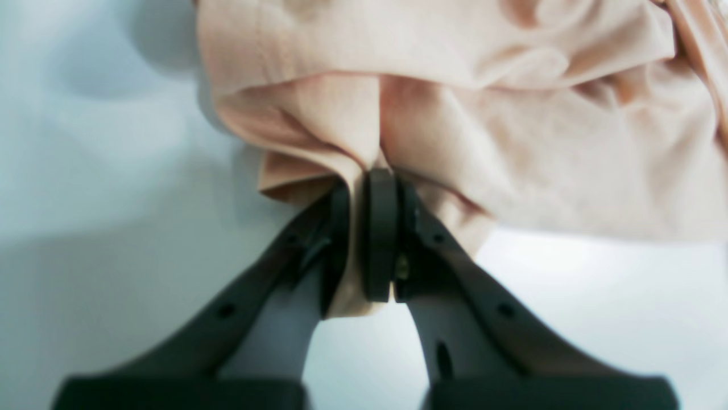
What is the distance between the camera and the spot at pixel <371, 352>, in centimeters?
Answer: 13.9 cm.
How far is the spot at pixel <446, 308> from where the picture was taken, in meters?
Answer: 0.075 m.
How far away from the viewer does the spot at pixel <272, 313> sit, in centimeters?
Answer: 6.6 cm.
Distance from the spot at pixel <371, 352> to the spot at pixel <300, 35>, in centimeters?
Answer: 12.9 cm.
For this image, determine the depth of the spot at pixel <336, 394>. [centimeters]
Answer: 13.4 cm.
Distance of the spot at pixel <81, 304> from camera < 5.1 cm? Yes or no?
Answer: No.
